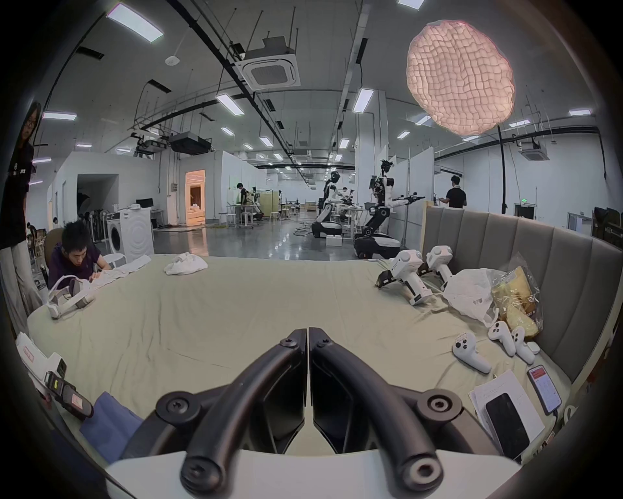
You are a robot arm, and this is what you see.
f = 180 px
### quick q: the spot at pixel <285, 119> under 30 feet from the cam? Answer in JSON.
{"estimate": true}

### which is deeper the spot at pixel <184, 374> or the spot at pixel <279, 111>
Answer in JSON.
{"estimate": "spot at pixel <279, 111>"}

### am i right that the spot at pixel <414, 296> is further from camera than the spot at pixel <252, 223>
Answer in JSON.
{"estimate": false}

### is the spot at pixel <296, 135> nearer to camera compared to the spot at pixel <367, 97>
Answer in JSON.
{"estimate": false}

### Next, the distance between the spot at pixel <367, 97> and the spot at pixel <285, 119>. (in feet) Roughly is fine. Answer in JSON.
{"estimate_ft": 14}

